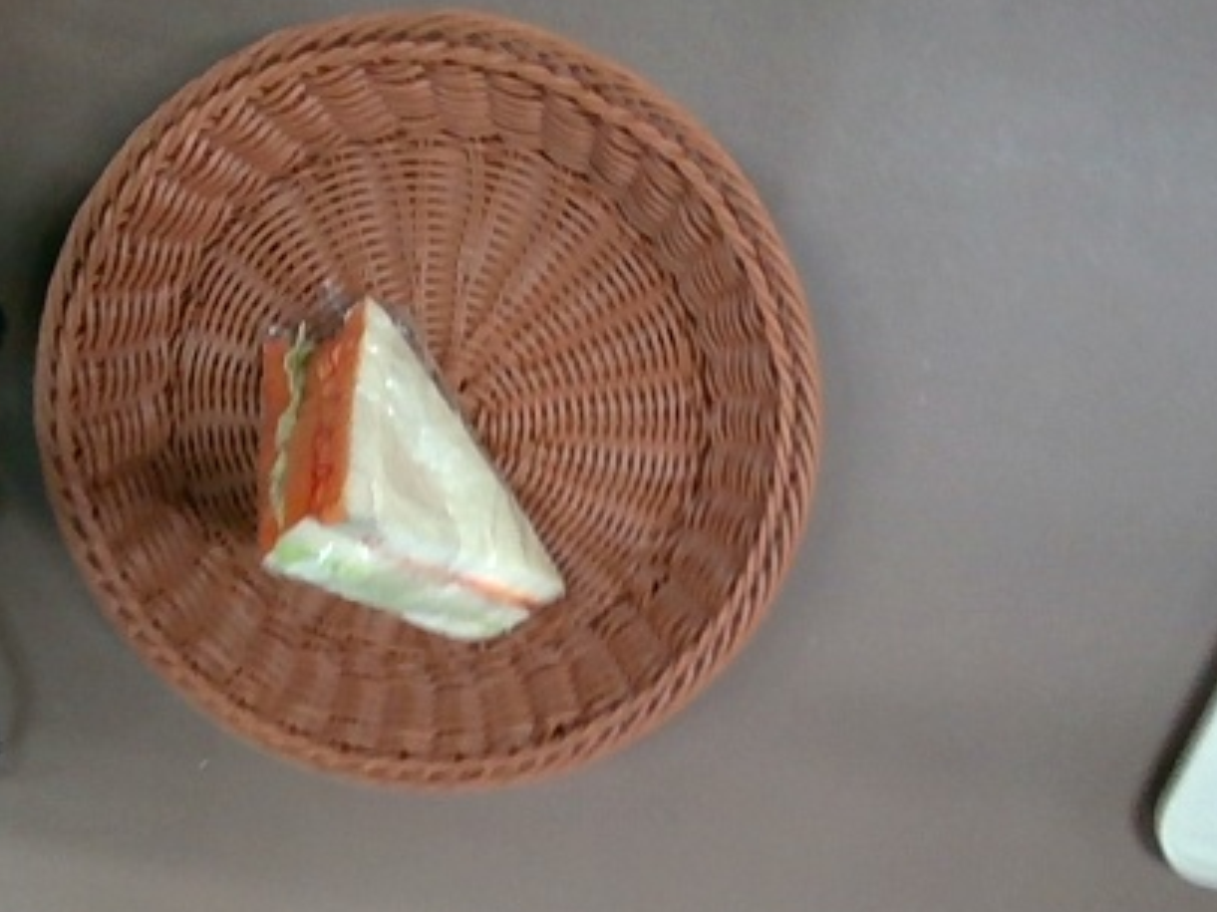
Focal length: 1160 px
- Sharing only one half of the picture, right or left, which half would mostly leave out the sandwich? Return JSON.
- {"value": "right"}
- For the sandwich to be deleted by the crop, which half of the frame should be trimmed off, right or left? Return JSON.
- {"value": "left"}
